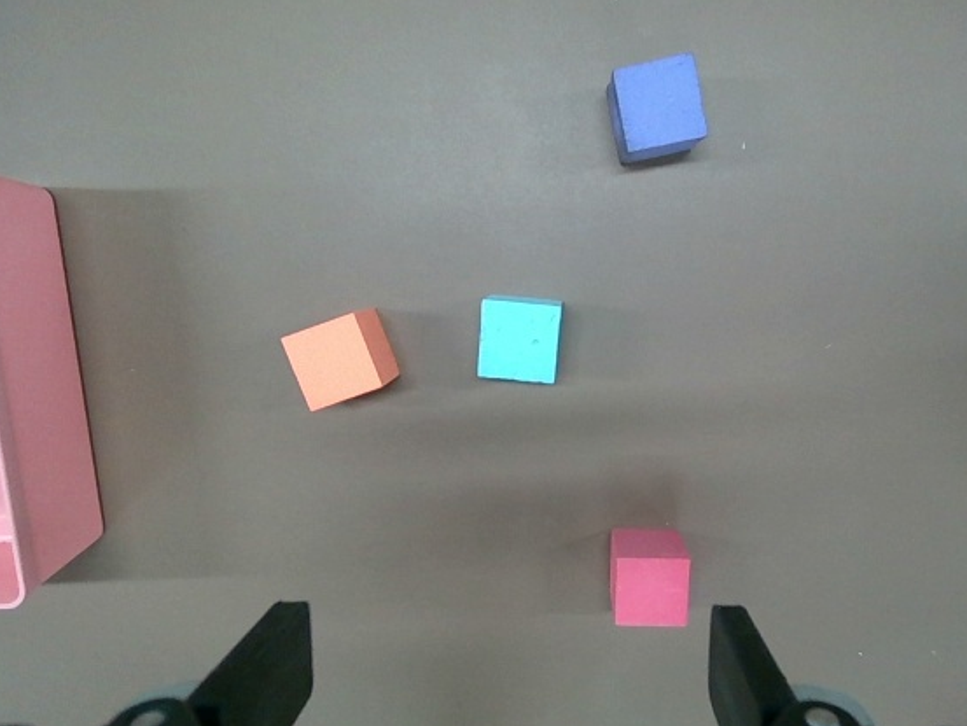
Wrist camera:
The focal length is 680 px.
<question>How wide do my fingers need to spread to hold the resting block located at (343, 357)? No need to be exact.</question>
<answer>Somewhere near 8 centimeters.</answer>
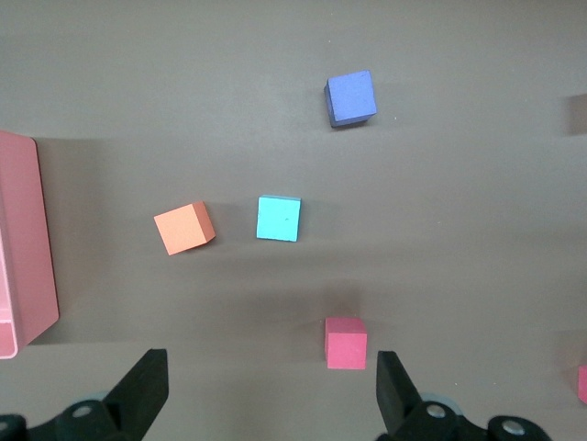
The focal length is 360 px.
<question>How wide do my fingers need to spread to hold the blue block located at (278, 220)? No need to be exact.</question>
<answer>Somewhere near 6 centimeters.</answer>
